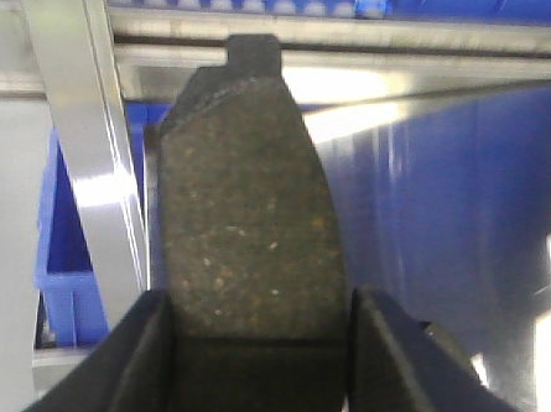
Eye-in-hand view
(1) depth from camera for the surface at (313,55)
Use millimeters.
Solution: 605 mm
(2) Which has the lower depth value, the surface at (378,181) or the surface at (76,318)?
Solution: the surface at (378,181)
(3) ok so the surface at (406,204) and the surface at (323,42), which one is further away from the camera in this shot
Solution: the surface at (323,42)
(4) What is the Euclidean distance between the surface at (323,42) and the surface at (378,181)? Use millimeters.
Solution: 177 mm
